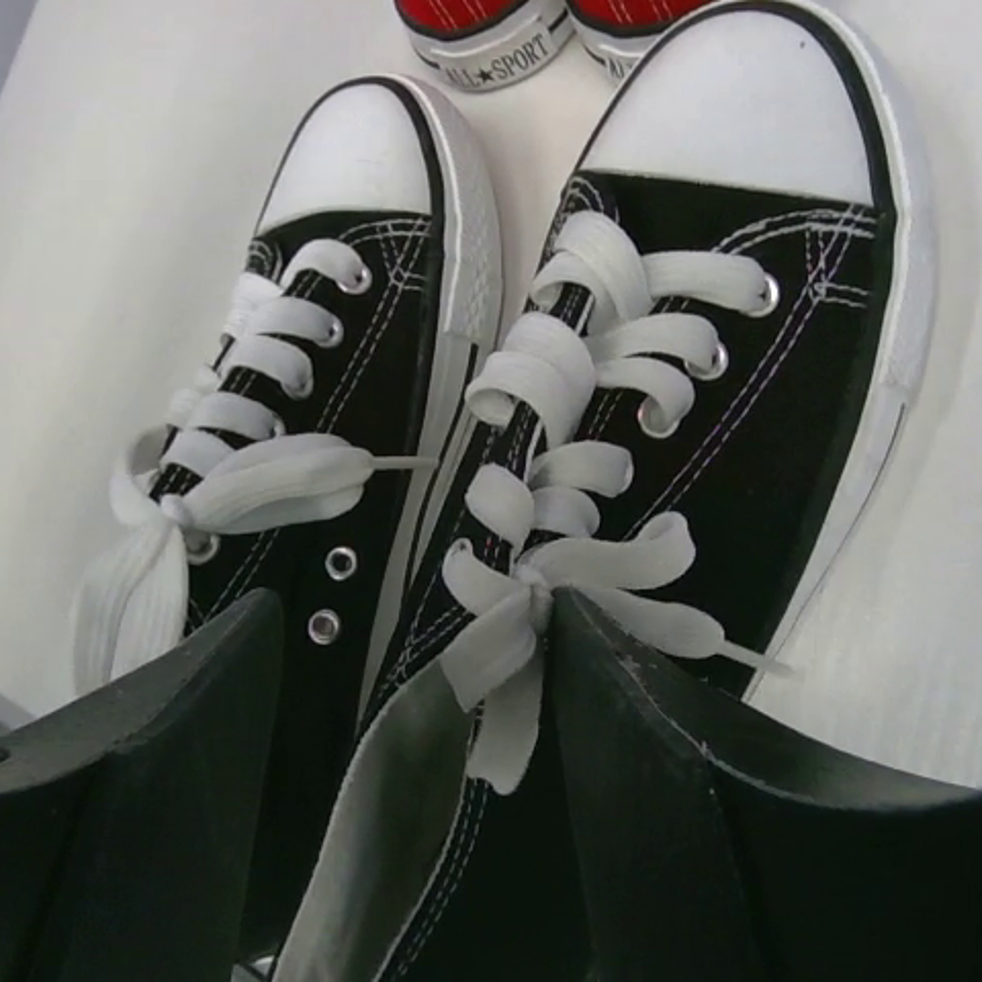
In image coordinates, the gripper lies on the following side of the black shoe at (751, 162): left.
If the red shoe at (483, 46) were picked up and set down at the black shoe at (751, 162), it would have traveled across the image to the right.
